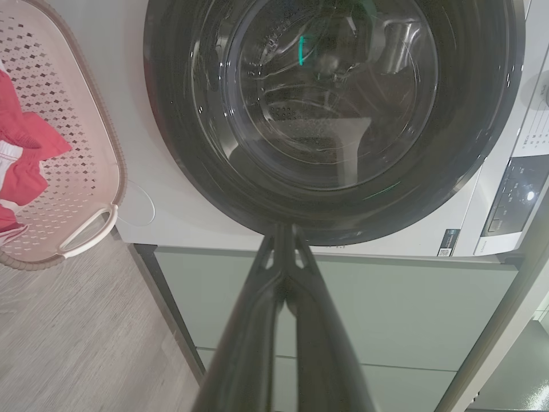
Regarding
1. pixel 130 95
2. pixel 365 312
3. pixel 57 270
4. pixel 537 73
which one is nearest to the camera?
pixel 537 73

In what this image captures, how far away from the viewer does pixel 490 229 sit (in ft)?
1.598

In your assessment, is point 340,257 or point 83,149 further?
point 340,257

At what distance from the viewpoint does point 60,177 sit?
491 mm

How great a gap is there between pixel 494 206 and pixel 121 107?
66.4 centimetres

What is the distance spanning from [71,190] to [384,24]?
55.2 cm

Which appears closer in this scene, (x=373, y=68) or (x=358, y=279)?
(x=373, y=68)

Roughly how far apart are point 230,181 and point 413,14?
0.353 meters

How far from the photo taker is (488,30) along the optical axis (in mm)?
309

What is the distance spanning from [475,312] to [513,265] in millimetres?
145

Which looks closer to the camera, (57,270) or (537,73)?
(537,73)

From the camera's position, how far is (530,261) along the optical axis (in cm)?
51.8

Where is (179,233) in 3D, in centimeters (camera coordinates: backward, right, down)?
(-62.1, -20.5, 5.9)

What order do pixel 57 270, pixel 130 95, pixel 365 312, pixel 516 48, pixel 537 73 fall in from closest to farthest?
pixel 516 48 → pixel 537 73 → pixel 130 95 → pixel 57 270 → pixel 365 312

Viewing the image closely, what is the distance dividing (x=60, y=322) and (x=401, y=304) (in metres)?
0.721

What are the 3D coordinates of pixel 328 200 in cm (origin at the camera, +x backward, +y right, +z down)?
(-48.8, 9.5, -1.0)

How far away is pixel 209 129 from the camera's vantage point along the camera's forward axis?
0.444 metres

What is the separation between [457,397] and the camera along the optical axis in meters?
0.762

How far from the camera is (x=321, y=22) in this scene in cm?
40.3

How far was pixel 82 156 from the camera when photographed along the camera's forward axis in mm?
494

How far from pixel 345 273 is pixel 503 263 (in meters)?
0.328

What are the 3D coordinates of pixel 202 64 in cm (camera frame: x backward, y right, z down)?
(-40.3, -10.0, -19.7)

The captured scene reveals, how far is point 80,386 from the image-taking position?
57.9 centimetres
